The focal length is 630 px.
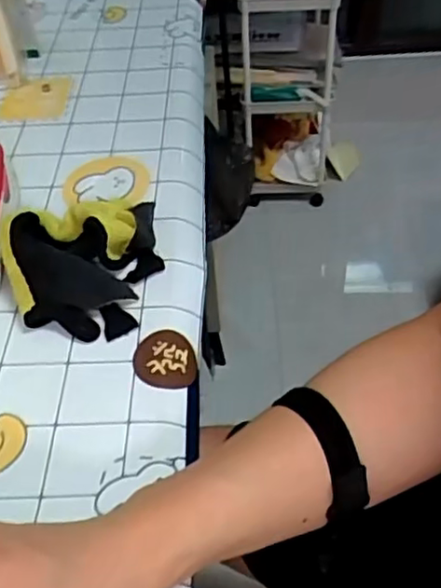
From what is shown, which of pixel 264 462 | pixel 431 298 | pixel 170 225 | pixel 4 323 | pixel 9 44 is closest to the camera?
pixel 264 462

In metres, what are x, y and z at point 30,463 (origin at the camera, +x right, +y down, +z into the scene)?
(-0.122, 0.108, 0.409)

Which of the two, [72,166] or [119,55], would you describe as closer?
[72,166]

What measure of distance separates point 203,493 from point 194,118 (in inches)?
17.15

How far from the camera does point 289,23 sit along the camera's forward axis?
1548 millimetres

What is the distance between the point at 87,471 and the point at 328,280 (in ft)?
4.82

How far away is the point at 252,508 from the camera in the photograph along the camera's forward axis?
0.35m

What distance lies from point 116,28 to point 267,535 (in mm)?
654

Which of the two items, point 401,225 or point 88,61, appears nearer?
point 88,61

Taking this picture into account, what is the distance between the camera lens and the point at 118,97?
676 mm

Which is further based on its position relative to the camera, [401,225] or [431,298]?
[401,225]

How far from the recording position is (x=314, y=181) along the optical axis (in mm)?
1686

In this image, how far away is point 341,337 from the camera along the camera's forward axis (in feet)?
6.06

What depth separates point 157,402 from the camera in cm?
43.5

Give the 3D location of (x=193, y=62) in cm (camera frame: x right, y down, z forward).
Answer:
(-3.2, -27.0, 72.6)

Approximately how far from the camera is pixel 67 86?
70.2 centimetres

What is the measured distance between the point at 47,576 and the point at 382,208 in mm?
1660

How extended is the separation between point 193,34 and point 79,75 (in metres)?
0.16

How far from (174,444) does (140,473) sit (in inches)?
1.18

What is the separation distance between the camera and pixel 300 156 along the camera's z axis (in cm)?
162.0

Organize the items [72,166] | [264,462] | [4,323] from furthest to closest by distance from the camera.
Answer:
[72,166] → [4,323] → [264,462]

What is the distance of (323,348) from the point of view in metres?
1.83

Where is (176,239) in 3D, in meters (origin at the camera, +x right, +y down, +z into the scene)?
(-0.037, -0.047, 0.537)
